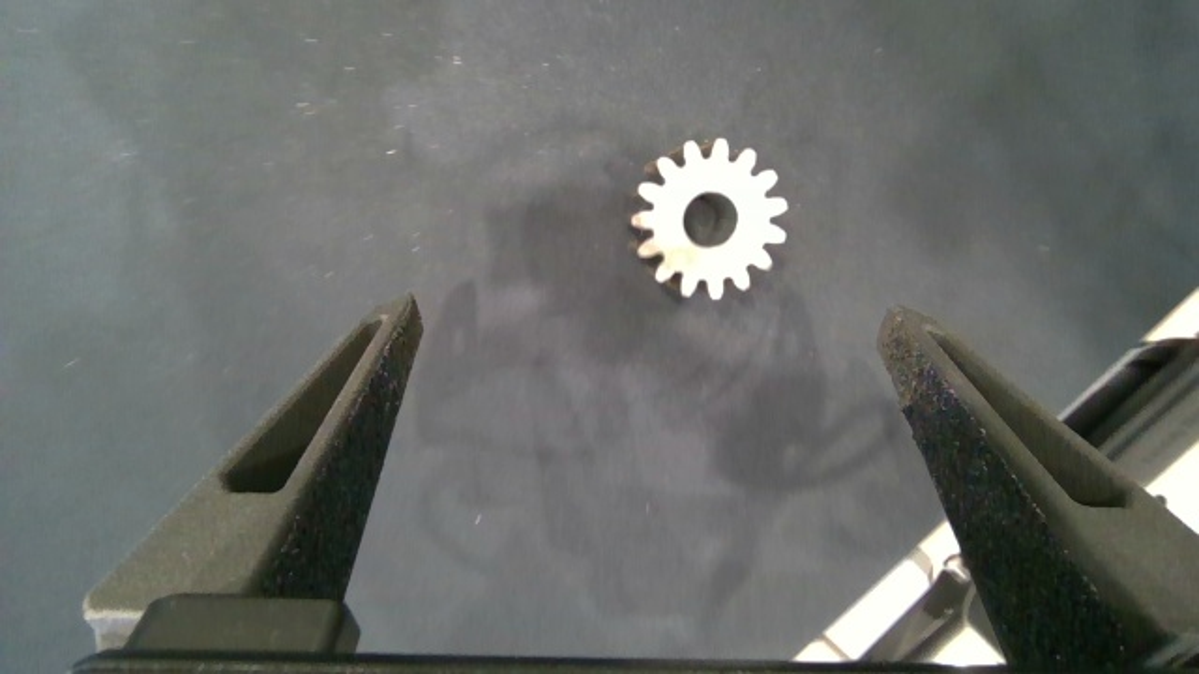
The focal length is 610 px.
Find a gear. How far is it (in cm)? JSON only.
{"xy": [718, 176], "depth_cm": 17.1}
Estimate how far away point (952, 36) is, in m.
0.187
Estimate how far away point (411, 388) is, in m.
0.195
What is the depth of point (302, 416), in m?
0.090
